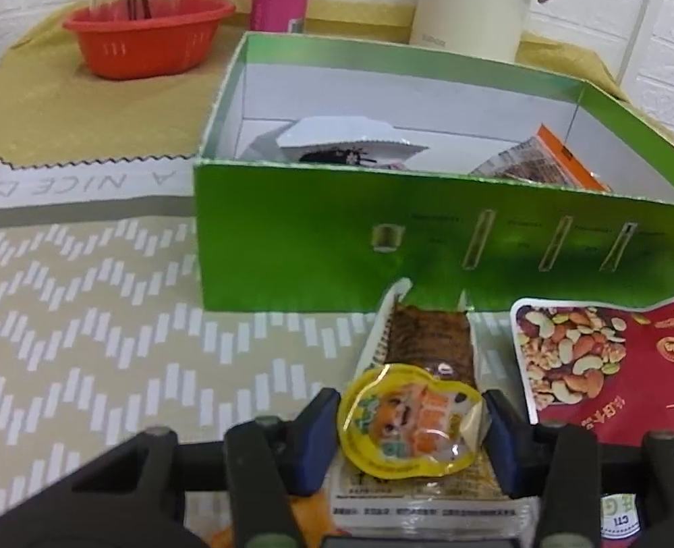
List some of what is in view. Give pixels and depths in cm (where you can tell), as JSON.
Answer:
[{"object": "green box", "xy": [461, 248], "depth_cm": 20.0}, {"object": "brown clear-wrapped bar", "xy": [430, 349]}, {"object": "red basket", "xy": [150, 31], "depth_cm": 39.9}, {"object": "big red nut bag", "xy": [641, 369], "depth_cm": 16.4}, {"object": "small yellow snack cup", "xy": [409, 429], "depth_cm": 12.6}]

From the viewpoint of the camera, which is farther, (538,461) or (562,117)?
(562,117)

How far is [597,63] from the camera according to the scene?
0.629 metres

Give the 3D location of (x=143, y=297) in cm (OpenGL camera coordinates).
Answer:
(-8.7, -1.0, -21.3)

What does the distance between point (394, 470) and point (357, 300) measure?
0.100 meters

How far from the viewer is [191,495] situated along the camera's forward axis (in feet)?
0.467

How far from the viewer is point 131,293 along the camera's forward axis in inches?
8.42

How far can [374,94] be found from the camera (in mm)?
363

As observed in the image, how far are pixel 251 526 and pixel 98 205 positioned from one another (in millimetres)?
247

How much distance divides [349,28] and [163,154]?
375mm

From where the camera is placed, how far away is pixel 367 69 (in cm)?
35.1

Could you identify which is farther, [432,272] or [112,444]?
[432,272]

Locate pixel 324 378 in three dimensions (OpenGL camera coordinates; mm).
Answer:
(-5, -39, -189)

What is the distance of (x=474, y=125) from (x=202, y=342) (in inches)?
11.39

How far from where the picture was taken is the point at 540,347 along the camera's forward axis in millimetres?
186

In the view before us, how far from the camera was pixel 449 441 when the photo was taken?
122 mm

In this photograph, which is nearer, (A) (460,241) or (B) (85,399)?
(B) (85,399)

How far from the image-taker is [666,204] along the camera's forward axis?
0.632 feet
